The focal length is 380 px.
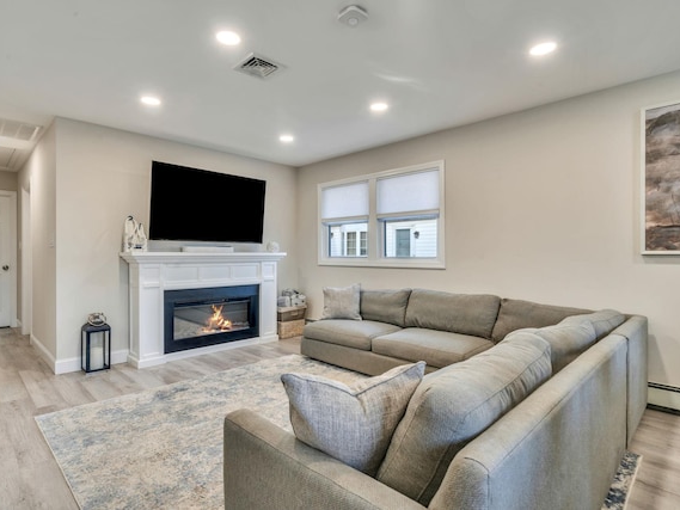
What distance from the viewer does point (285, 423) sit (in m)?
2.72

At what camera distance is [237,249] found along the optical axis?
17.4 feet

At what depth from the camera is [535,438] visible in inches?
39.4

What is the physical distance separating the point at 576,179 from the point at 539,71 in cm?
105

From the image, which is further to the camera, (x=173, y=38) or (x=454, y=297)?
(x=454, y=297)

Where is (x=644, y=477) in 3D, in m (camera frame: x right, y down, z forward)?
(1.67, 1.22, 2.15)

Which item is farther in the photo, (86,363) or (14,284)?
(14,284)

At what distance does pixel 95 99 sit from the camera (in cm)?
336

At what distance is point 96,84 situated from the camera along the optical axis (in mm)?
3058

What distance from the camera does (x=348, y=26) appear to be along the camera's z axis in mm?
2350

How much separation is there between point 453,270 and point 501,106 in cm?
170

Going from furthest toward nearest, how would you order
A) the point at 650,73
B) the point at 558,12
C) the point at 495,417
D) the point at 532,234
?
the point at 532,234
the point at 650,73
the point at 558,12
the point at 495,417

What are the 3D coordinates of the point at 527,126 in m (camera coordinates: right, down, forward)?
(1.79, -1.23, 3.72)

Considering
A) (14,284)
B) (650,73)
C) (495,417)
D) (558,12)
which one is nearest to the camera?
(495,417)

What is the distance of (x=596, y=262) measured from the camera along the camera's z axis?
131 inches

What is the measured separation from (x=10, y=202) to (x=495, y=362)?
7.67 meters

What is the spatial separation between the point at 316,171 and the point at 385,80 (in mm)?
2863

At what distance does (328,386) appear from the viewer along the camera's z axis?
112 cm

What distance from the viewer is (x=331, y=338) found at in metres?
4.03

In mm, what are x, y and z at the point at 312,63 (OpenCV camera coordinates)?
(-202, -1389, 2793)

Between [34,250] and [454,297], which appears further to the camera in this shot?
[34,250]

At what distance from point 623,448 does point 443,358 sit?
122cm

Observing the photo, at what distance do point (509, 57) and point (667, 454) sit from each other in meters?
2.75
